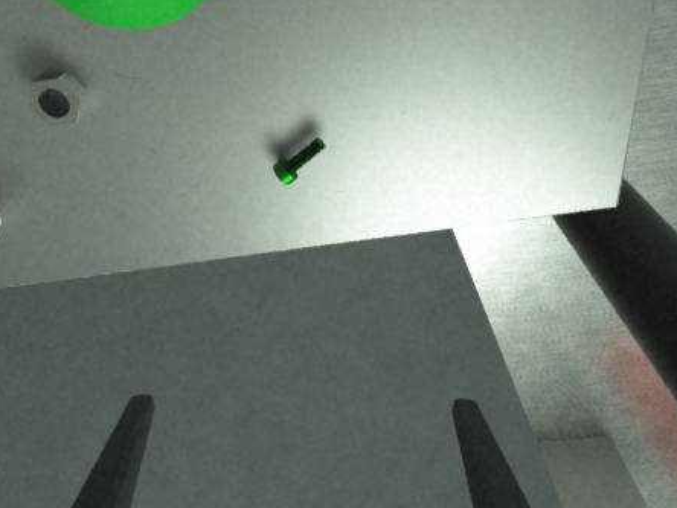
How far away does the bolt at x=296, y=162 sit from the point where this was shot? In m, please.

~0.241 m

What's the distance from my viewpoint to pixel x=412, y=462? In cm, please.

~51.2 cm

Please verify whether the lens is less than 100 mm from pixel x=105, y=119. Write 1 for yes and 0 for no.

0

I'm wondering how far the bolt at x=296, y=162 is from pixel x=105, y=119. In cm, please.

~8.4 cm

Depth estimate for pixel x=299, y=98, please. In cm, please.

~23.2 cm

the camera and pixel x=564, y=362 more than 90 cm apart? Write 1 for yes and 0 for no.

1

